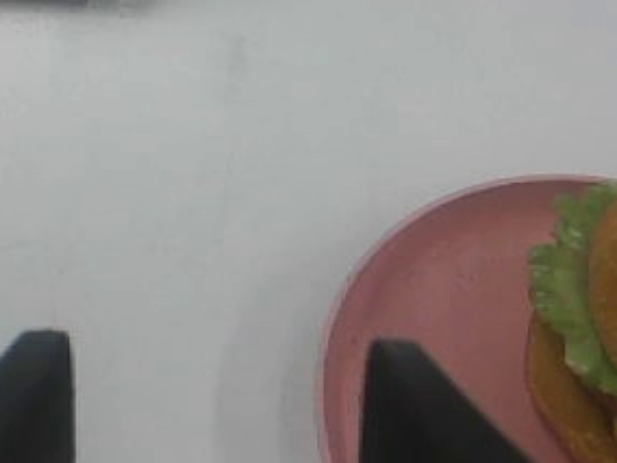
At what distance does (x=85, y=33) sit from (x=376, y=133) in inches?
5.88

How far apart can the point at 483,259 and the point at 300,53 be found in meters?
0.146

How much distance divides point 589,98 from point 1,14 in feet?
0.927

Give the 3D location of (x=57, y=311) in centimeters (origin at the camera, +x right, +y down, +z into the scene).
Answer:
(-9.7, 3.1, 41.7)

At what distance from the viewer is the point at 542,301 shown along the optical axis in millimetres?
377

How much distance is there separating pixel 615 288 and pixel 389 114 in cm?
17.9

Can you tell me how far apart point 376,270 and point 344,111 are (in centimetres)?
10.6

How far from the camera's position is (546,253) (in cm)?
38.4

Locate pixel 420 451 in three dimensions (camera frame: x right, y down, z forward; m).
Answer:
(0.010, 0.020, 0.102)

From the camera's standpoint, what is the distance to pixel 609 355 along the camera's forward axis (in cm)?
34.3

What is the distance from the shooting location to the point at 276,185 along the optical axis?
18.24 inches

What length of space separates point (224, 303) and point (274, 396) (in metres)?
0.044

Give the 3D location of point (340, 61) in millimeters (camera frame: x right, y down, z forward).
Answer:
(15, -80, 513)

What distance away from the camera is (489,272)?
424 mm

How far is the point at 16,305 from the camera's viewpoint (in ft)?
1.367

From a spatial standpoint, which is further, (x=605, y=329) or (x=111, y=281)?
(x=111, y=281)

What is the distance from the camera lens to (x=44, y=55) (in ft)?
1.643

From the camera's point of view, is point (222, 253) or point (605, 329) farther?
point (222, 253)

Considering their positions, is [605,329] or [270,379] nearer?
[605,329]

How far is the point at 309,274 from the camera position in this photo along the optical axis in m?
0.437

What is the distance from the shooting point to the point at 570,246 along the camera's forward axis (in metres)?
0.375
